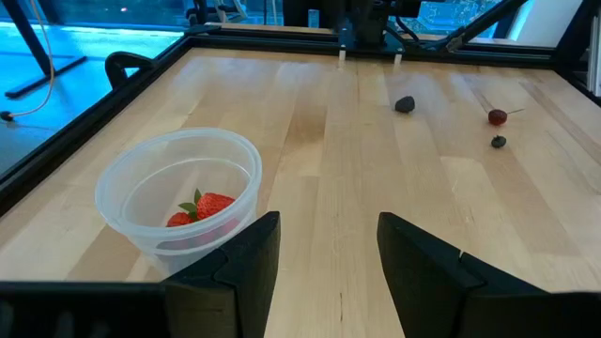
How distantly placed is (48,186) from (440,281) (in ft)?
1.26

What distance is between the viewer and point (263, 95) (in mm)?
478

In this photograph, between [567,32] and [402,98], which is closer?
[402,98]

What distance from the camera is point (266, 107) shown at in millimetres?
449

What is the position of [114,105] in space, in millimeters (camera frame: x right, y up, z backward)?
(-263, 92, -418)

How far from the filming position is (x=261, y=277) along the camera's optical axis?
0.08 metres

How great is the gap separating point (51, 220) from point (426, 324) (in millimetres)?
335

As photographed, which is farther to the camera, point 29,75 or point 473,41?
point 29,75

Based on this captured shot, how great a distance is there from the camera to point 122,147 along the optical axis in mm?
364

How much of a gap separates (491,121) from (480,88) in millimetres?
122

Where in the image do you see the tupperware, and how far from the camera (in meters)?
[178,192], 0.255 meters

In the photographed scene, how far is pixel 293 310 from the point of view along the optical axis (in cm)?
22.3

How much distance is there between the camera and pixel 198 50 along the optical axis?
61.9 cm

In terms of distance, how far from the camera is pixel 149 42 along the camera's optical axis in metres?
2.76

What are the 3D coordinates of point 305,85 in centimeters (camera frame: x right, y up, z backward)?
(0.4, 14.4, -50.8)

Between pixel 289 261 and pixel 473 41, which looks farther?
pixel 473 41

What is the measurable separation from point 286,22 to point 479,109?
644mm

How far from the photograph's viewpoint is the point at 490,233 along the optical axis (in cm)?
28.2
